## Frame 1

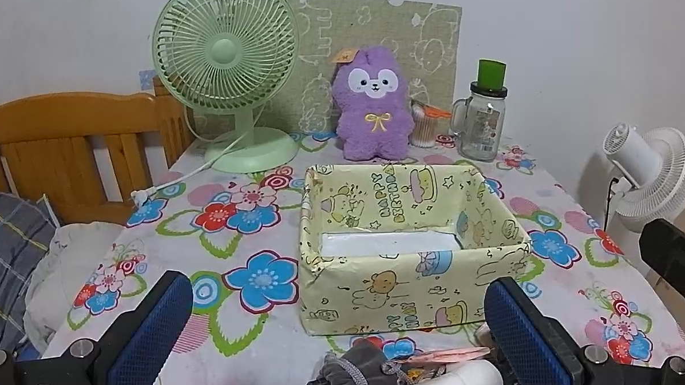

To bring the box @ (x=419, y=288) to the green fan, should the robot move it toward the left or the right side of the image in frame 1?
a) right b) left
b
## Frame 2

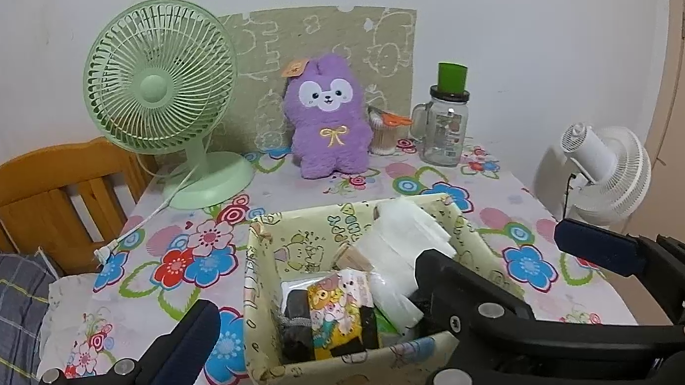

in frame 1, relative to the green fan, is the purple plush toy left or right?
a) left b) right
b
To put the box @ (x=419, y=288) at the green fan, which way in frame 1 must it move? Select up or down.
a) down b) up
b
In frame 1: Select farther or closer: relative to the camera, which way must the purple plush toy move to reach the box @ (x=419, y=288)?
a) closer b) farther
a
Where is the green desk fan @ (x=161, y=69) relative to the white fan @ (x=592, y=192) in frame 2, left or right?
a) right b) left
b
